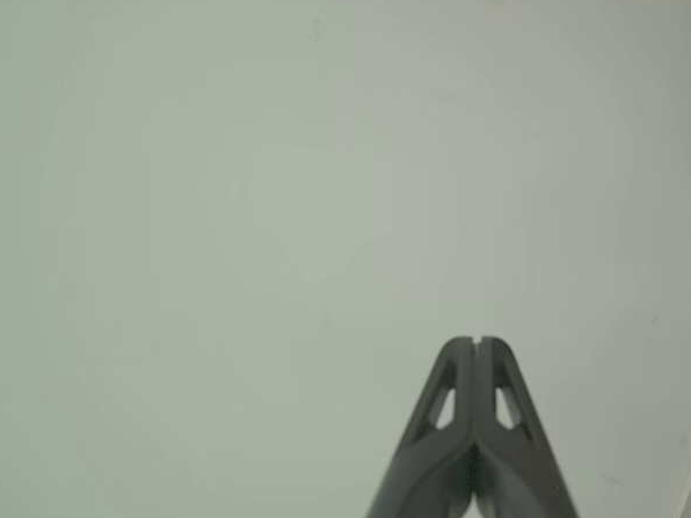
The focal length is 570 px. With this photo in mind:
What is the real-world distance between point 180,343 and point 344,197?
286 millimetres

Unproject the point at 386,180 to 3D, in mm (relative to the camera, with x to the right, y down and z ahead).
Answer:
(46, -86, 641)

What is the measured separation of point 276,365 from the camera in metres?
0.759

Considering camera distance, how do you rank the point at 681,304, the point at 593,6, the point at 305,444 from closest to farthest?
the point at 593,6 → the point at 681,304 → the point at 305,444

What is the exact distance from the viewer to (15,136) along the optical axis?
67.8cm

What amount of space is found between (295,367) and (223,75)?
0.351 m

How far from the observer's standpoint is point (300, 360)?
2.465 feet

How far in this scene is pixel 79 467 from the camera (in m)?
0.858

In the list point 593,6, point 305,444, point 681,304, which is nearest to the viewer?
point 593,6

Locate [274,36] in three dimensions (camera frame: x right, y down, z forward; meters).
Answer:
(-0.065, -0.214, 0.602)

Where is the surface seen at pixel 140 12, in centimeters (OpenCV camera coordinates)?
(-18.7, -23.0, 61.2)

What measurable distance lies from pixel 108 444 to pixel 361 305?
1.346 ft

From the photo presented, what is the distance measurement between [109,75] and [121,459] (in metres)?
0.507

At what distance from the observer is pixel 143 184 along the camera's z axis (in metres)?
0.683

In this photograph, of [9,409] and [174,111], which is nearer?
[174,111]

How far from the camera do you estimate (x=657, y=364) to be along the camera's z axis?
2.239 ft

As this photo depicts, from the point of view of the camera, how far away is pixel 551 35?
55.6 cm

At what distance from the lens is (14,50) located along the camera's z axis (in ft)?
2.108

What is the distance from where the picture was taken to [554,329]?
684 millimetres

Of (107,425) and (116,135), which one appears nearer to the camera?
(116,135)

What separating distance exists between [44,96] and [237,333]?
31.1cm

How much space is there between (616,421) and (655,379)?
0.085m
